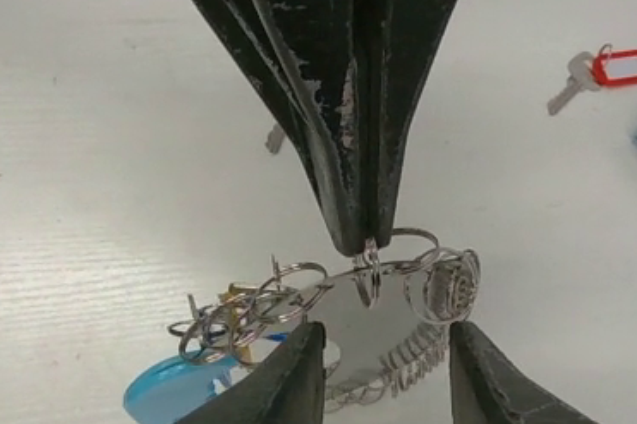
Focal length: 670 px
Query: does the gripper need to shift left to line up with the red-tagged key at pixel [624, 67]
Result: no
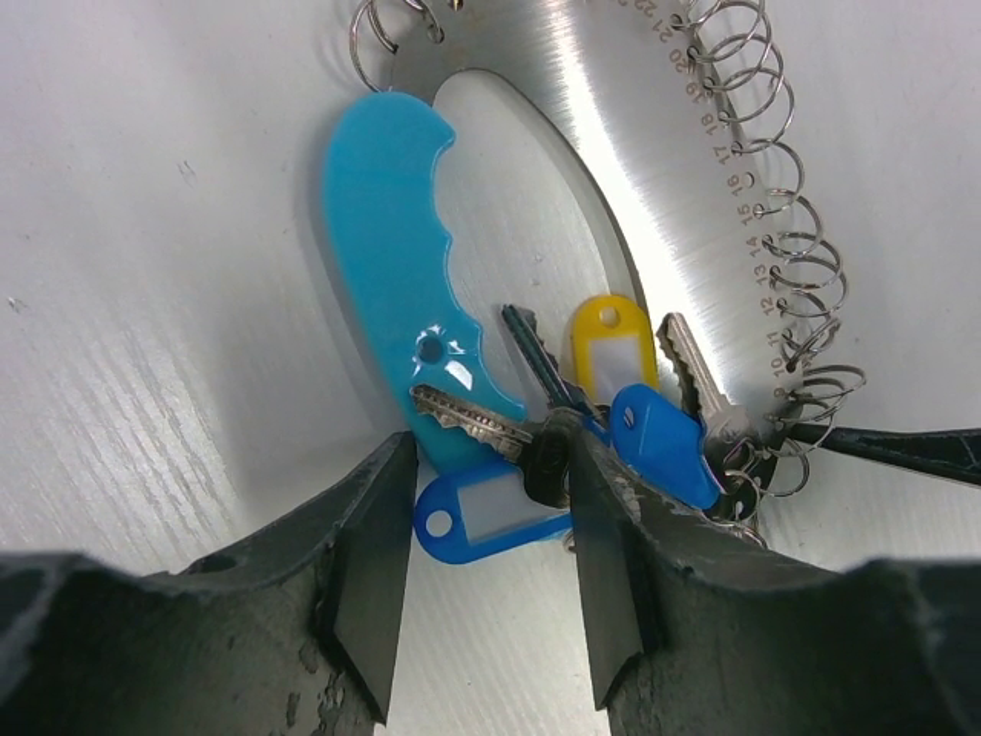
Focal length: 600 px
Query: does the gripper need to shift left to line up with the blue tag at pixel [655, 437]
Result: no
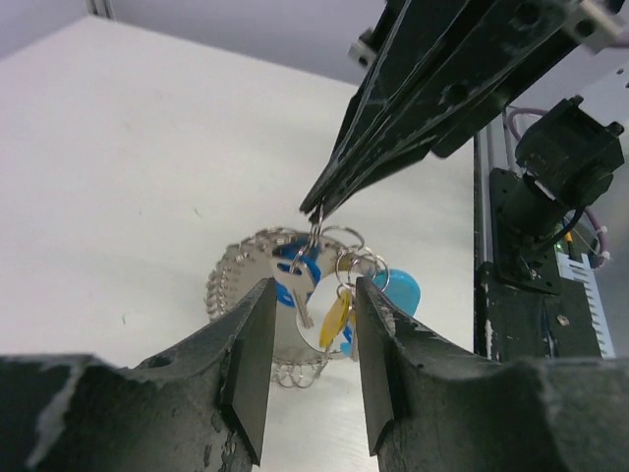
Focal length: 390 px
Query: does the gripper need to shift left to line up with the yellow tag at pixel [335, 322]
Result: no
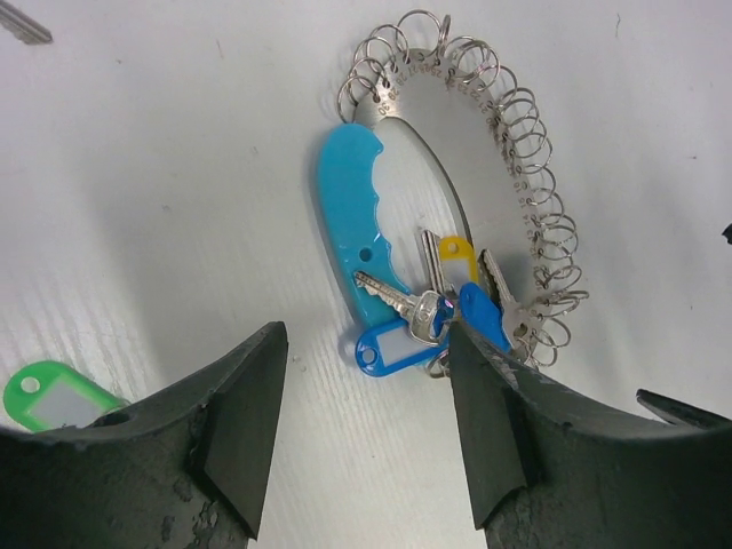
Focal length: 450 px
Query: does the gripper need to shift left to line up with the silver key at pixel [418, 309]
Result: no
